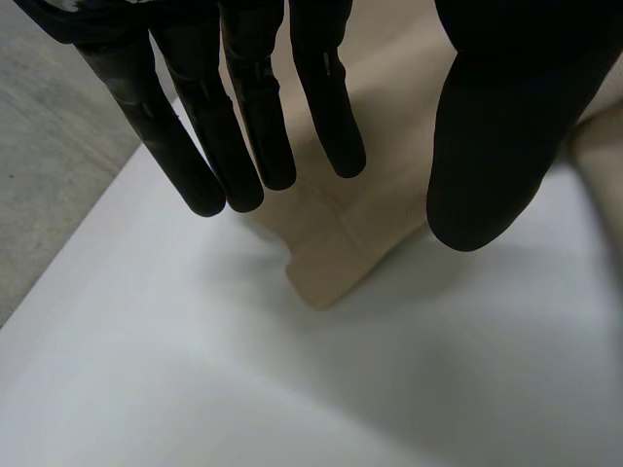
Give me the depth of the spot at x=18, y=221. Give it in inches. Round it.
It's 17 in away.
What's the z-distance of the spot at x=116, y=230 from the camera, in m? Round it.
Looks like 0.43 m.
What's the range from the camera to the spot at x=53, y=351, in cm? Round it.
35 cm from the camera.
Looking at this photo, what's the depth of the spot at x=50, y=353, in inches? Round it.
14 in from the camera.
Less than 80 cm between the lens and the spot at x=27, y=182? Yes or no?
yes
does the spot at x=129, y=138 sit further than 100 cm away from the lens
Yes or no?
no
